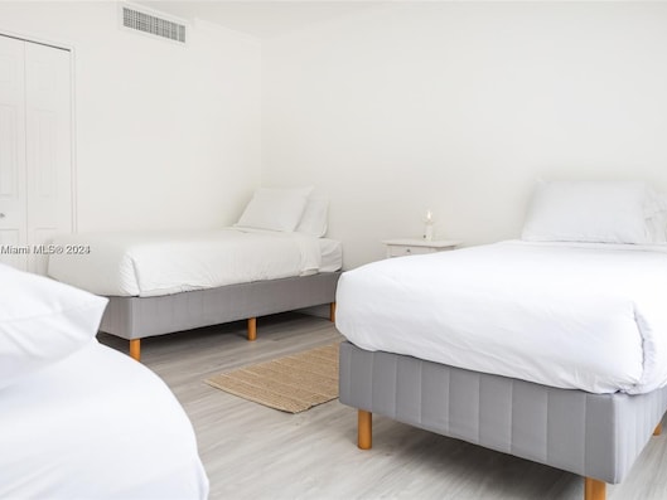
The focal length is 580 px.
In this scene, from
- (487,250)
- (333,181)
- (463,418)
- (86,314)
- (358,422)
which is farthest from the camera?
(333,181)

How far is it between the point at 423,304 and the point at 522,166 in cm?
211

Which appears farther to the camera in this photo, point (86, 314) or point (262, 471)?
point (262, 471)

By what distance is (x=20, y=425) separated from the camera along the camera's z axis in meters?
0.78

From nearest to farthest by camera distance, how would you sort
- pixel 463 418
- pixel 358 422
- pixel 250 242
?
pixel 463 418
pixel 358 422
pixel 250 242

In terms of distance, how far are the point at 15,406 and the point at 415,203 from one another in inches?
142

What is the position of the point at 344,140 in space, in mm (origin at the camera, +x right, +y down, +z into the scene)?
(90, -872, 4645)

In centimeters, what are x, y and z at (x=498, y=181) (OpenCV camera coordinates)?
(107, -44, 377)

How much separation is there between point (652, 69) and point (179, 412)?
3.23 meters

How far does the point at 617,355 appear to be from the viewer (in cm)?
151

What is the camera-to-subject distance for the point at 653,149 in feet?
10.4

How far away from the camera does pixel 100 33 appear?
4.14 meters

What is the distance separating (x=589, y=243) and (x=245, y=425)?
6.25 feet

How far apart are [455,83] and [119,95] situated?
2419mm

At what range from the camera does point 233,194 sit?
5.14 meters

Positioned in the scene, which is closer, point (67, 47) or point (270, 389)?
point (270, 389)

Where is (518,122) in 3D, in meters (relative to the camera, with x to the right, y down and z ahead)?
(1.16, -0.80, 3.67)

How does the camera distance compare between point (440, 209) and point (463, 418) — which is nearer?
point (463, 418)

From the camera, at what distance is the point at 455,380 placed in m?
1.86

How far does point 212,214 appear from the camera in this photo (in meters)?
5.00

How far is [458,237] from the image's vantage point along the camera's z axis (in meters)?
3.98

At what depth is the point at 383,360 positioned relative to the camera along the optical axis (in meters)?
2.03

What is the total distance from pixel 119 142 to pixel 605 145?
3.27 m
